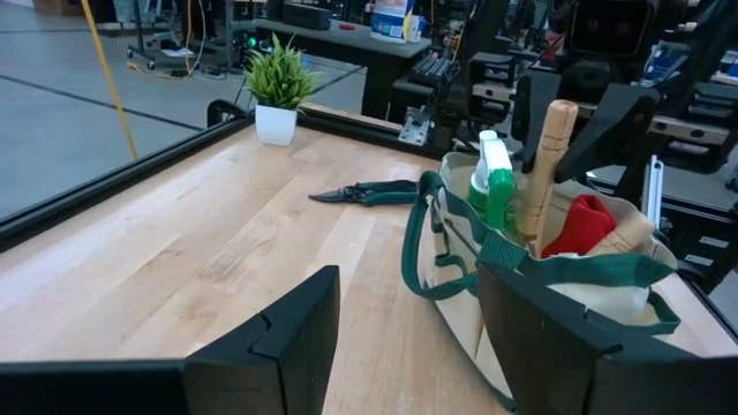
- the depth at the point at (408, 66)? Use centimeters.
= 106.6
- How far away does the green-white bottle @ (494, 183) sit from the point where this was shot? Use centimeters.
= 22.9
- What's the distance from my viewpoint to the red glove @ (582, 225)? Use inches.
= 11.5
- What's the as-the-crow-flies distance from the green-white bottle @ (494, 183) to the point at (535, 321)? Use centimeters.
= 16.4
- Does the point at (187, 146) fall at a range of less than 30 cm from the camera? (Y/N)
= N.
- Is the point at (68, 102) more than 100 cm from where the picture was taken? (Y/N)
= Y.
